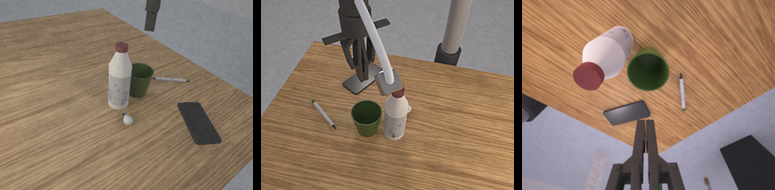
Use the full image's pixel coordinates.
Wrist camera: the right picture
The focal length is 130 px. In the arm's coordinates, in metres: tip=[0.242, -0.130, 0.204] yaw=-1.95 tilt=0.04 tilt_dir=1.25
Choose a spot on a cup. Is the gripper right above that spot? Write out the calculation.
Cup: at (648, 70)
Where the gripper would land: (649, 63)
Gap right in the picture ≈ -0.002 m
Gap up in the picture ≈ -0.017 m
Picture right, in the arm's axes = (cos(yaw), sin(yaw)) = (cos(-1.95), sin(-1.95)) = (-0.370, -0.929)
Picture up, in the arm's axes = (-sin(yaw), cos(yaw)) = (0.929, -0.370)
Move = gap right × picture right + gap up × picture up = -0.002 × (-0.370, -0.929) + (-0.017) × (0.929, -0.370) = (-0.015, 0.008) m
Target = tip + move = (0.242, -0.130) + (-0.015, 0.008) = (0.227, -0.122) m
Distance to move = √((-0.015)² + 0.008²) = 0.017 m
Lined up (within 0.02 m)? 0.017 < 0.02, so yes
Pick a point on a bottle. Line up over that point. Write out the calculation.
Bottle: at (604, 57)
Where the gripper would land: (649, 63)
Gap right in the picture ≈ -0.051 m
Gap up in the picture ≈ 0.066 m
Picture right, in the arm's axes = (cos(yaw), sin(yaw)) = (cos(-1.95), sin(-1.95)) = (-0.370, -0.929)
Picture up, in the arm's axes = (-sin(yaw), cos(yaw)) = (0.929, -0.370)
Move = gap right × picture right + gap up × picture up = -0.051 × (-0.370, -0.929) + 0.066 × (0.929, -0.370) = (0.080, 0.023) m
Target = tip + move = (0.242, -0.130) + (0.080, 0.023) = (0.322, -0.107) m
Distance to move = √(0.080² + 0.023²) = 0.083 m
Lined up before the move (within 0.02 m)? 0.083 ≥ 0.02, so no
